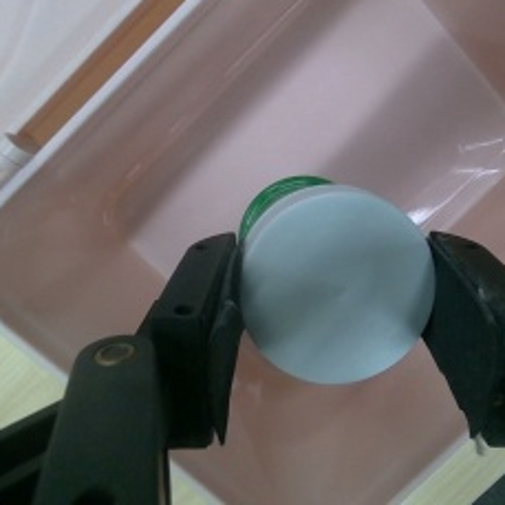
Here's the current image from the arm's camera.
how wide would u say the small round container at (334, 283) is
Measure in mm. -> 39 mm
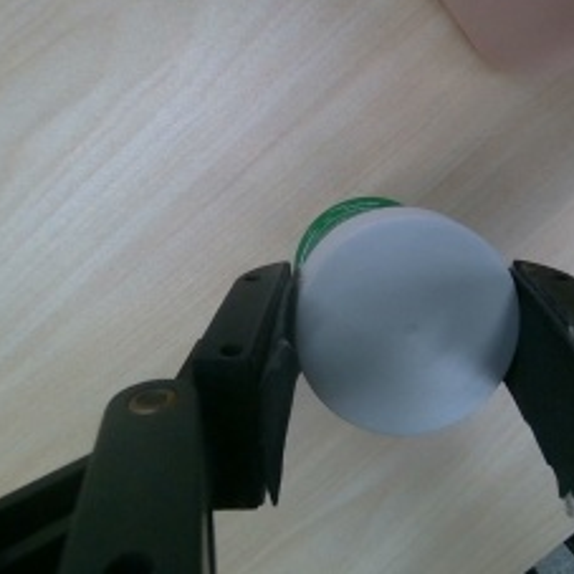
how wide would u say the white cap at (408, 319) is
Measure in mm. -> 39 mm
